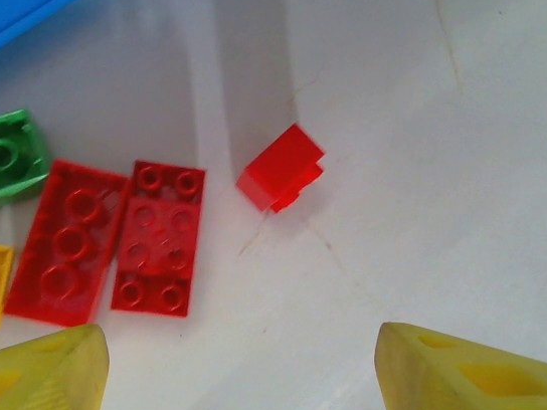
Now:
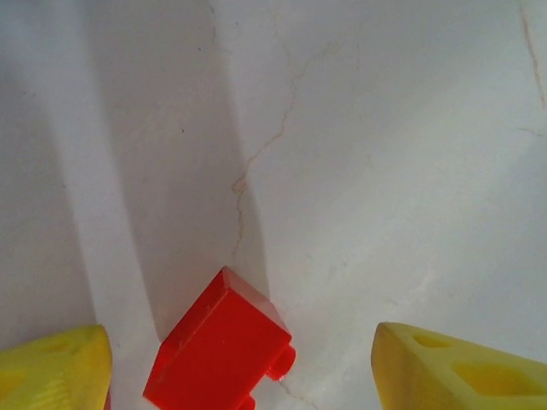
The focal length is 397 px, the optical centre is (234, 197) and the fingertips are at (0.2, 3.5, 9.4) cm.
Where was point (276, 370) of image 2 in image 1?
[308, 175]
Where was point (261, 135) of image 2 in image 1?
[305, 79]
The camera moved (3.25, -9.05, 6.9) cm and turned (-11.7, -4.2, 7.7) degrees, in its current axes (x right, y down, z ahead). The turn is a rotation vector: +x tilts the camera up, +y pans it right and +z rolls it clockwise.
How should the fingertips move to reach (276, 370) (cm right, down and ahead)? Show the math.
Match in image 1: (308, 175)
Lens distortion: small
With the camera's turn undone = (308, 175) rotated by (11.7, 4.2, -7.7) degrees = (332, 78)
Parallax in y = 78 − 370 = -292 px
Pixels from centre = 78 − 197 = -119 px
Depth = (focal length × move down − pixels from centre × move ahead) ÷ parallax = (397 × (-9.05) − (-119) × 6.9) ÷ (-292) = (-3592.85 − (-821.1)) ÷ (-292) = -2771.75 ÷ (-292) = 9.5 cm
Right of the camera = (x − centre x) × depth ÷ focal length = (276 − 234) × 9.5 ÷ 397 = 1.0 cm
Down from the camera = (y − centre y) × depth ÷ focal length = (370 − 197) × 9.5 ÷ 397 = 4.1 cm
Offset = (right, down, depth) − fingertips = (1.0, 4.1, 9.5) − (0.2, 3.5, 9.4) = (0.8, 0.6, 0.1) cm
Between the fingers? yes
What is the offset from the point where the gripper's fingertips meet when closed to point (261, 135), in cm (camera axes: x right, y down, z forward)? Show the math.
Match in image 1: (305, 79)
Lens distortion: small
With the camera's turn undone = (305, 79) rotated by (11.7, 4.2, -7.7) degrees = (319, -31)
Parallax in y = -31 − 135 = -166 px
Pixels from centre = -31 − 197 = -228 px
Depth = (focal length × move down − pixels from centre × move ahead) ÷ parallax = (397 × (-9.05) − (-228) × 6.9) ÷ (-166) = (-3592.85 − (-1573.2)) ÷ (-166) = -2019.65 ÷ (-166) = 12.2 cm
Right of the camera = (x − centre x) × depth ÷ focal length = (261 − 234) × 12.2 ÷ 397 = 0.8 cm
Down from the camera = (y − centre y) × depth ÷ focal length = (135 − 197) × 12.2 ÷ 397 = -1.9 cm
Offset = (right, down, depth) − fingertips = (0.8, -1.9, 12.2) − (0.2, 3.5, 9.4) = (0.6, -5.4, 2.8) cm
Between the fingers? no
